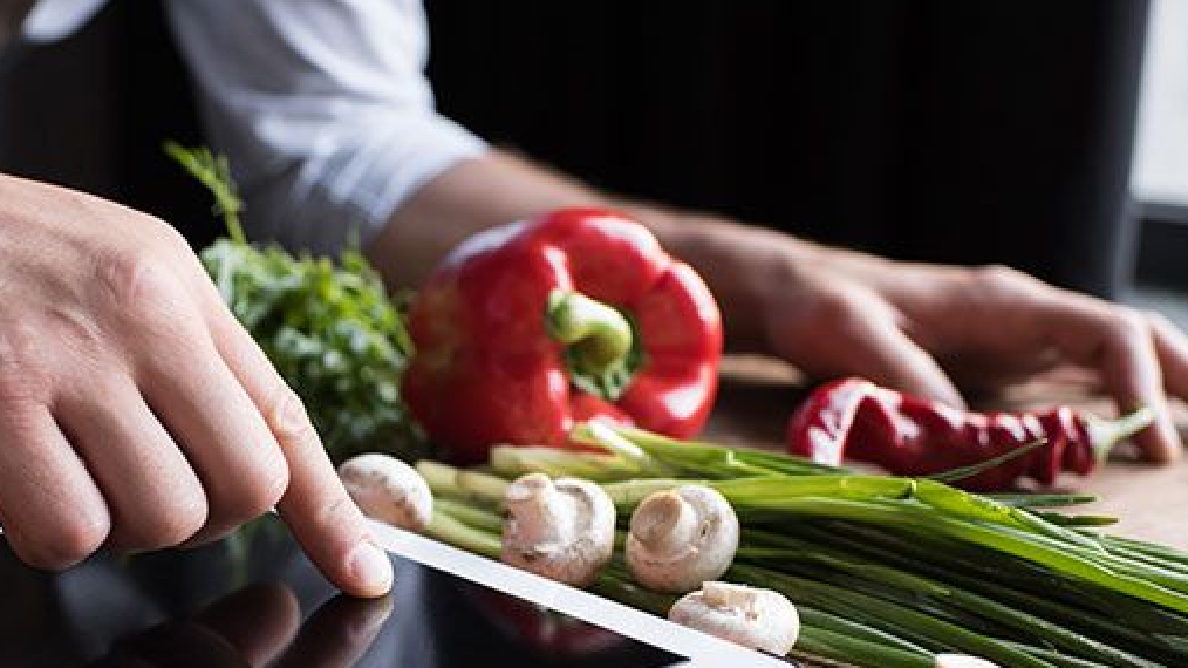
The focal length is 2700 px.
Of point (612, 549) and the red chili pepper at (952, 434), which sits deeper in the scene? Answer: red chili pepper at (952, 434)
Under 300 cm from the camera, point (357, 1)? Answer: Yes
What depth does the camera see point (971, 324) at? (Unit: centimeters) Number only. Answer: 110.2
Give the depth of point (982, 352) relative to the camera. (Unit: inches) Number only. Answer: 43.7
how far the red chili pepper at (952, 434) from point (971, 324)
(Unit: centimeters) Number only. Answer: 12.2
